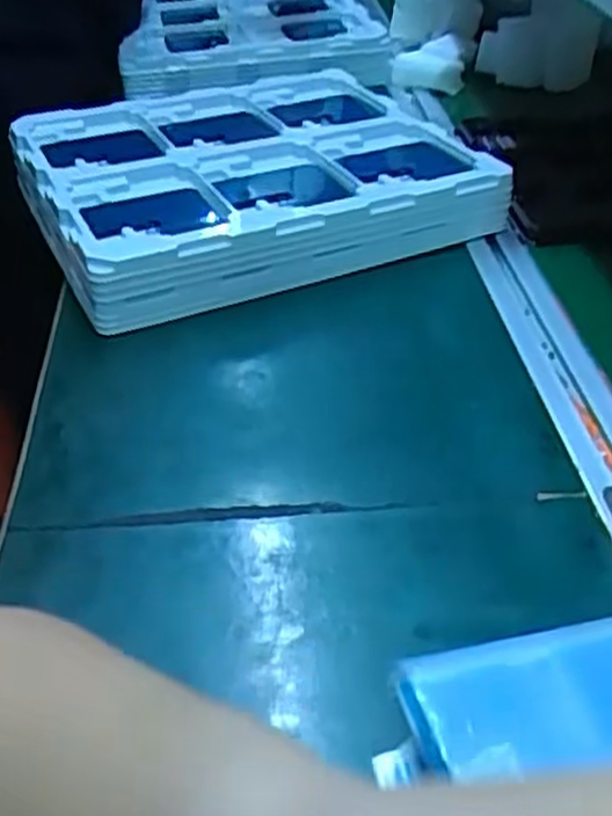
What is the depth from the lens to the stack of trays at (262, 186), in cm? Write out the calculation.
Opposite edges: (64, 278), (506, 164)
Physical size parallel to the image plane ≈ 37.5 cm
Apparent size = √((506 − 64)² + (278 − 164)²) = 456 px
Focal length ≈ 870 px
Distance = focal length × physical size ÷ apparent size = 870 × 37.5 ÷ 456 = 71.5 cm
